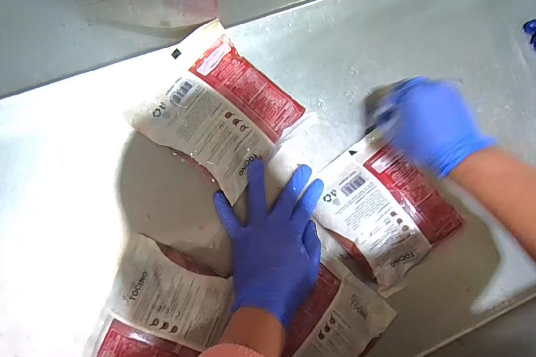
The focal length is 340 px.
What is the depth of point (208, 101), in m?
0.36
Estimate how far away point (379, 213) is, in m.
0.40
